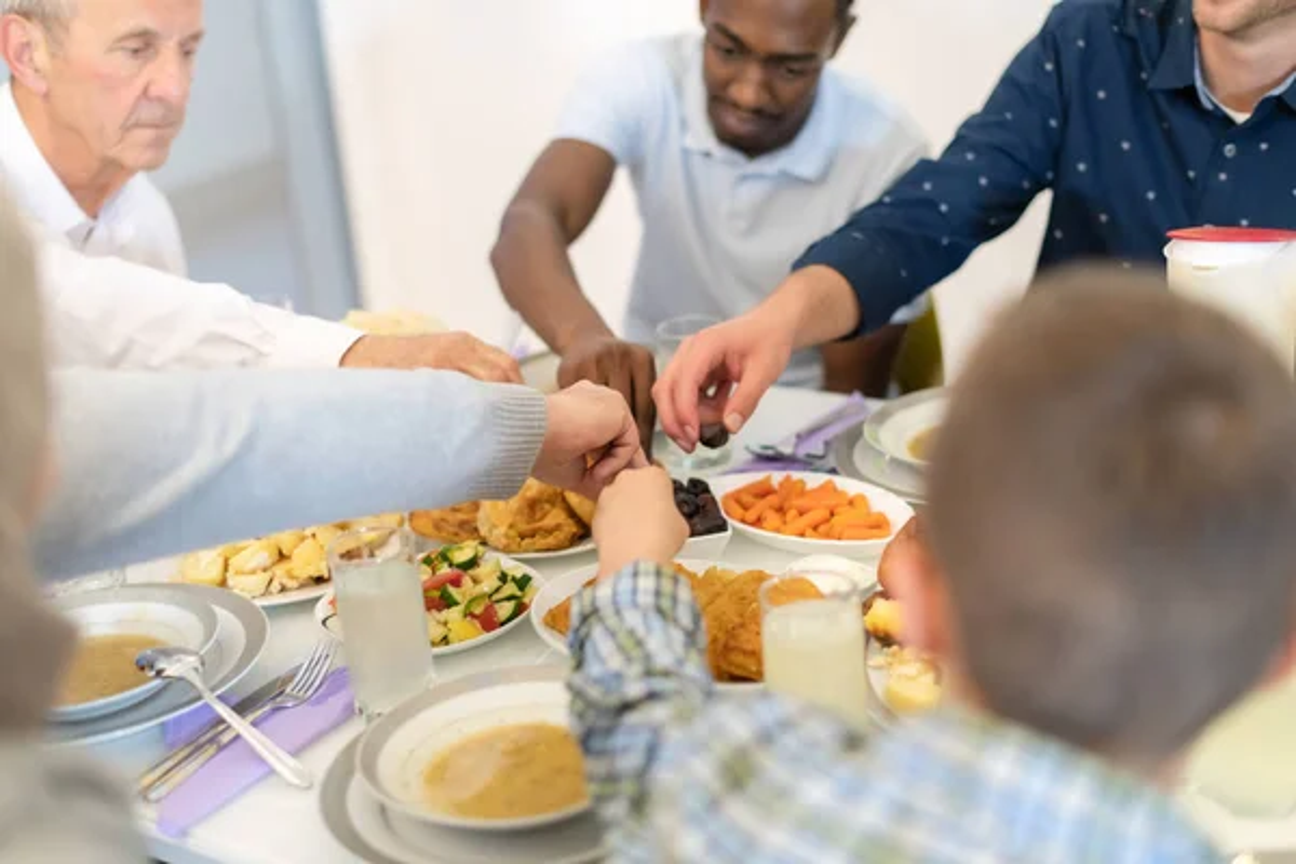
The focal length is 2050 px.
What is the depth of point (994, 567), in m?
1.282
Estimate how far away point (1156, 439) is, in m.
1.251
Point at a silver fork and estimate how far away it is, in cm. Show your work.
Position in the image: (227, 735)
Opposite edges: (143, 798), (335, 655)
Apparent size = √((335 - 143)² + (798 - 655)²) = 239 px
Real size ≈ 22.1 cm
Depth = focal length · real size / apparent size = 2050 · 22.1 / 239 = 189.6 cm
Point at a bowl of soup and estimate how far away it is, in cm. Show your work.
Position in the image: (480, 754)
Opposite edges: (357, 763), (579, 748)
Apparent size = √((579 - 357)² + (763 - 748)²) = 223 px
Real size ≈ 18.8 cm
Depth = focal length · real size / apparent size = 2050 · 18.8 / 223 = 172.8 cm
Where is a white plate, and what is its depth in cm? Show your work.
Position in the image: (441, 841)
Opposite edges: (320, 804), (605, 849)
Apparent size = √((605 - 320)² + (849 - 804)²) = 289 px
Real size ≈ 23.2 cm
Depth = focal length · real size / apparent size = 2050 · 23.2 / 289 = 164.6 cm
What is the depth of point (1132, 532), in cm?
125.1
